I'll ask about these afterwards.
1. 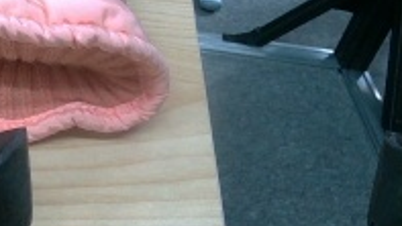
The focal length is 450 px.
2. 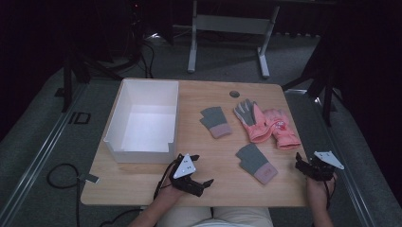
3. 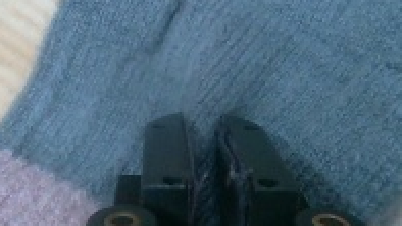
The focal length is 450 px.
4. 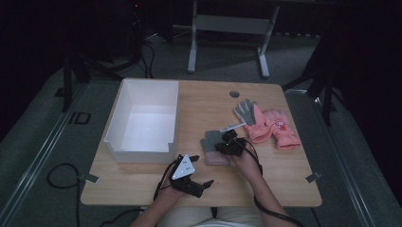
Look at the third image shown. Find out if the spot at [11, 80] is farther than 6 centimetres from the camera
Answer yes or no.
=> yes
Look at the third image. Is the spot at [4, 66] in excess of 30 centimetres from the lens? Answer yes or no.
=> no
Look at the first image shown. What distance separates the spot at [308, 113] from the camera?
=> 116.9 centimetres
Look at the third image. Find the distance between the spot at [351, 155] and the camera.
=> 10.4 centimetres
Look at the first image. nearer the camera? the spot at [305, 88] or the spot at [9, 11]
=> the spot at [9, 11]
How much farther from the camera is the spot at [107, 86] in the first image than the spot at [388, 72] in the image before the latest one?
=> 3.9 centimetres
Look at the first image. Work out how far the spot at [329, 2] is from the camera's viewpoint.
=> 121.3 centimetres
